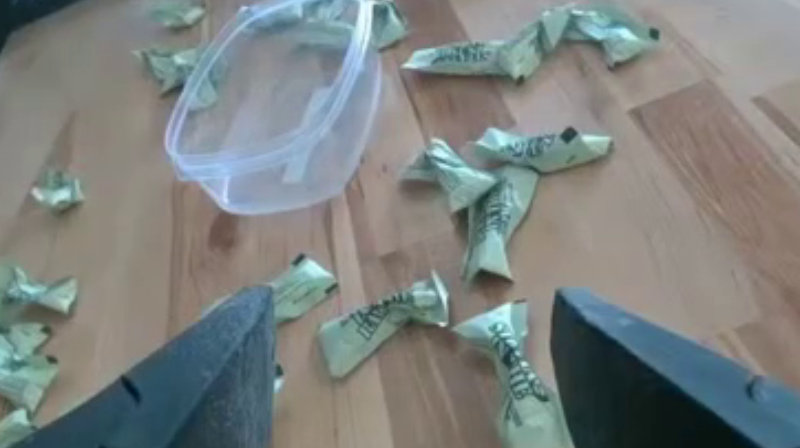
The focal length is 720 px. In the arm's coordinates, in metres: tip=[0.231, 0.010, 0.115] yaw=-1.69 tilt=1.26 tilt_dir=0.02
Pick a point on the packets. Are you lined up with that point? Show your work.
Packets: at (487, 168)
Spot straight below the gripper: below the picture
Gap right in the picture: about 0.000 m
Gap up in the picture: about 0.182 m
Picture right, in the arm's axes = (cos(yaw), sin(yaw)) = (cos(-1.69), sin(-1.69)) = (-0.119, -0.993)
Picture up, in the arm's axes = (-sin(yaw), cos(yaw)) = (0.993, -0.119)
Move = gap right * picture right + gap up * picture up = 0.000 * (-0.119, -0.993) + 0.182 * (0.993, -0.119) = (0.181, -0.022) m
Goal = tip + move = (0.231, 0.010) + (0.181, -0.022) = (0.412, -0.012) m
Distance to move = sqrt(0.181^2 + (-0.022)^2) = 0.182 m
Lined up (within 0.02 m)? 0.182 >= 0.02, so no
